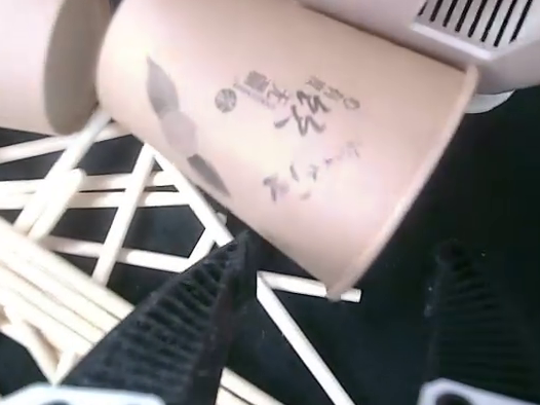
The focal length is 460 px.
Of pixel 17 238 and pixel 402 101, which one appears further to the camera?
pixel 17 238

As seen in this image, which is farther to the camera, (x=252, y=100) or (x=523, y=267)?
(x=523, y=267)

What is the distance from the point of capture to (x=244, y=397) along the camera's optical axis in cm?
18.6

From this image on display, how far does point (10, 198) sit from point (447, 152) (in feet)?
0.561

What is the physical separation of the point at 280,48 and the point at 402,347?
127mm

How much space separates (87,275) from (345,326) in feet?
0.346

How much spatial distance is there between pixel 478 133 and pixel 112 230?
14.6 centimetres

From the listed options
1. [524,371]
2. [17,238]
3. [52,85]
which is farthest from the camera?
[17,238]

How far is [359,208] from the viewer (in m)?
0.113

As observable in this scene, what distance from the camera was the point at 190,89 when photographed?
128mm

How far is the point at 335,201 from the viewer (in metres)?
0.115

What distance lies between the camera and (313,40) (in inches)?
4.83

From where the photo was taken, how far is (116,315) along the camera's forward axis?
0.578 feet

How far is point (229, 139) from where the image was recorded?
12.5 cm

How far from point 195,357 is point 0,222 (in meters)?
0.120

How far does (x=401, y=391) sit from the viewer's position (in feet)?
0.612

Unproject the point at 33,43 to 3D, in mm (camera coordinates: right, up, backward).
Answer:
(-66, 45, -132)

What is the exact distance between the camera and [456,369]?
0.084m

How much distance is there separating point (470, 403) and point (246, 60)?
0.305 ft

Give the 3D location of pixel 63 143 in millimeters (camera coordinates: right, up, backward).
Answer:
(-80, 23, -182)

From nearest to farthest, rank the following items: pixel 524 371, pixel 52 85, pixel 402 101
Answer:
pixel 524 371, pixel 402 101, pixel 52 85

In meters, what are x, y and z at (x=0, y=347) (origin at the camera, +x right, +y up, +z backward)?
(-0.113, -0.061, -0.202)
